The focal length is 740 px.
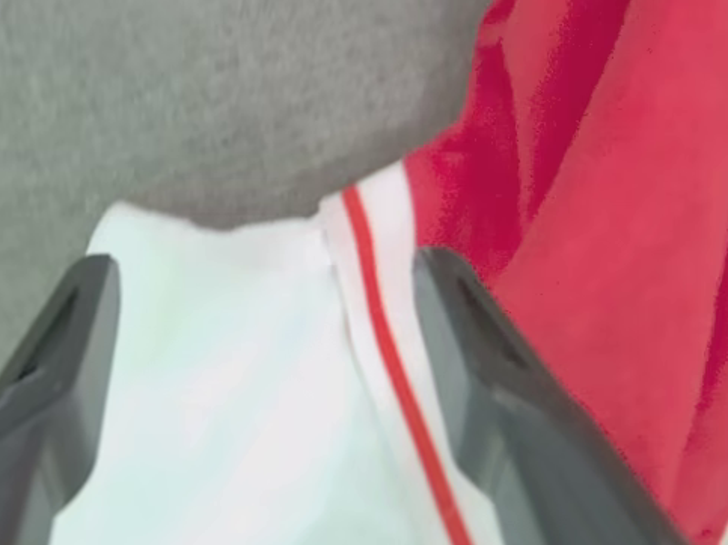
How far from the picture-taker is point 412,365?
15.0 cm

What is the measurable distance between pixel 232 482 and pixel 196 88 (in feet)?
0.266

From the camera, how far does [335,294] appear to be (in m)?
0.151

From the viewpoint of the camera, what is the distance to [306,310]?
5.96 inches

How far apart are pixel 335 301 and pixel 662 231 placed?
0.201 ft

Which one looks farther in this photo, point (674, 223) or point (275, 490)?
point (275, 490)

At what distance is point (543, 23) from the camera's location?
129 mm

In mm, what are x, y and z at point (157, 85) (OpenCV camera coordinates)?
(-43, -38, 145)

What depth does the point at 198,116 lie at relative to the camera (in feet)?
0.485

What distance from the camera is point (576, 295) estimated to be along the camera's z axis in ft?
0.427

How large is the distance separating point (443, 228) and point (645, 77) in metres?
0.045

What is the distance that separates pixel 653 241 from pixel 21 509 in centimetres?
10.5

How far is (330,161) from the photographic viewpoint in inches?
6.05

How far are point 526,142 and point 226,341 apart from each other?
0.227 ft

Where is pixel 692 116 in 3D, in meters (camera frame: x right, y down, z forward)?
(0.055, -0.027, 0.129)

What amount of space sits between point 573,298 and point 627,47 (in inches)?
1.70

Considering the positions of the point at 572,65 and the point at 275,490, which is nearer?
the point at 572,65

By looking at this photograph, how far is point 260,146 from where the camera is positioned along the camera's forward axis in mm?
151

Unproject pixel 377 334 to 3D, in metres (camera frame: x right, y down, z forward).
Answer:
(0.002, 0.012, 0.151)

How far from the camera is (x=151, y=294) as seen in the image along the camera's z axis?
0.145 metres
